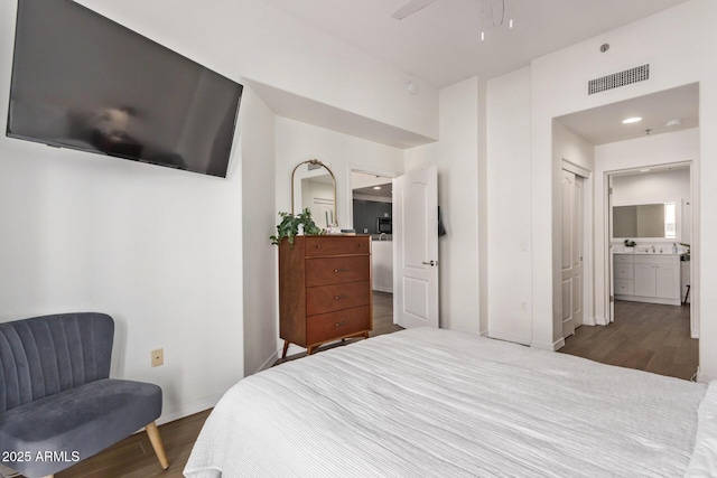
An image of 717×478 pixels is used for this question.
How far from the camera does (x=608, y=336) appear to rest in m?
4.04

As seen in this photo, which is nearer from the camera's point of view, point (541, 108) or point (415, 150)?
point (541, 108)

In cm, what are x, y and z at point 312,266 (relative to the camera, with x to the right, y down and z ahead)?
(-40, 24, 300)

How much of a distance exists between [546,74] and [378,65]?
169 cm

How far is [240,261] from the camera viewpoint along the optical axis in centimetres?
259

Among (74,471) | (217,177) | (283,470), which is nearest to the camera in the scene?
(283,470)

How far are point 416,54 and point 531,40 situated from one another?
1.05 m

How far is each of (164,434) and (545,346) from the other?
338cm

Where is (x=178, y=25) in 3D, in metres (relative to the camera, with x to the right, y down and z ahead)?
(-1.14, -1.35, 2.20)

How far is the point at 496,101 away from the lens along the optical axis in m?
4.03

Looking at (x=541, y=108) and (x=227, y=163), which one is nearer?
(x=227, y=163)

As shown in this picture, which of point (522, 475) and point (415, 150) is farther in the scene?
point (415, 150)

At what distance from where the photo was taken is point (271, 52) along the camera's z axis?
2.71 metres

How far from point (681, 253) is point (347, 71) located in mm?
6154

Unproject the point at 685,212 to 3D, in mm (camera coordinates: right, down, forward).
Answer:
(5519, -454, 5883)

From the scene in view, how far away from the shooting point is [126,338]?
2062mm

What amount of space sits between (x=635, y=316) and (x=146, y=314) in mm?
6028

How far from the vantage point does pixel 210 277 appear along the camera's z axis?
7.98ft

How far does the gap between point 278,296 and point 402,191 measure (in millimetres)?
2068

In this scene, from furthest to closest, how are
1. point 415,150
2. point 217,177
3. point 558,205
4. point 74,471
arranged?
point 415,150 > point 558,205 > point 217,177 > point 74,471

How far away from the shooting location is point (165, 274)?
87.4 inches

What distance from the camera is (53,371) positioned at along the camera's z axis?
168cm

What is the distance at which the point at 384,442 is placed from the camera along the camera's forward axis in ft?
3.08
